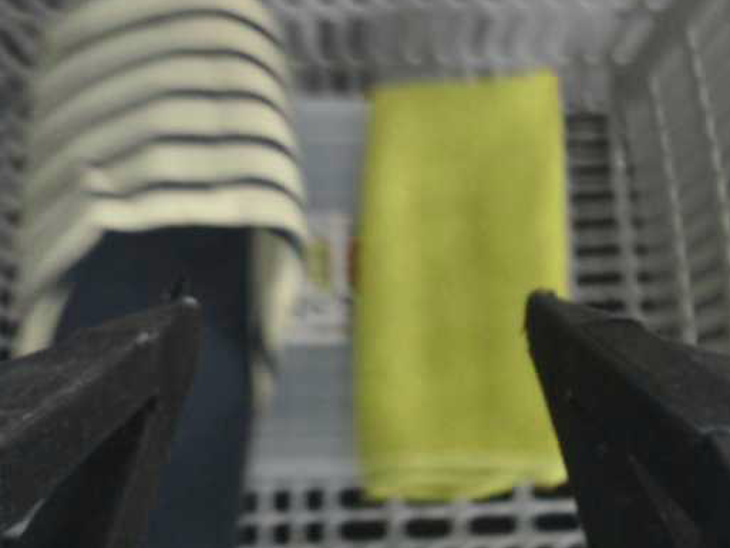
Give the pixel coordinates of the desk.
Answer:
I can't tell, because I don't see any desk.
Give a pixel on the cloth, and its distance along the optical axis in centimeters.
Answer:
[463, 266], 32 cm
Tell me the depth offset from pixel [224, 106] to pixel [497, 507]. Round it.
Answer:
6 cm
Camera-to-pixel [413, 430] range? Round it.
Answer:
30 cm
